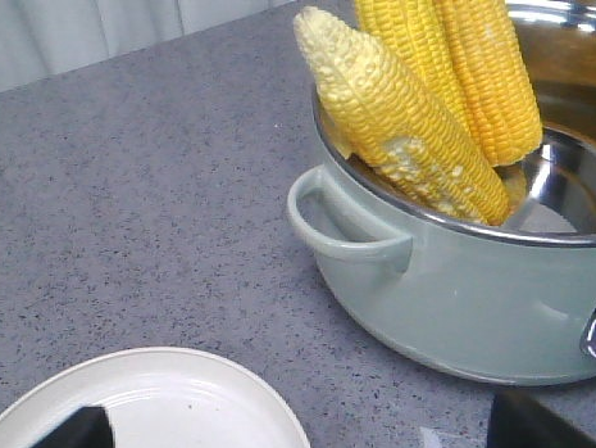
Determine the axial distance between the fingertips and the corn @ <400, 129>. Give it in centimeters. Still 21.0 cm.
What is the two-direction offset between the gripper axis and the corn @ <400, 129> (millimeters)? The gripper should go 52 mm to the right and 26 mm up.
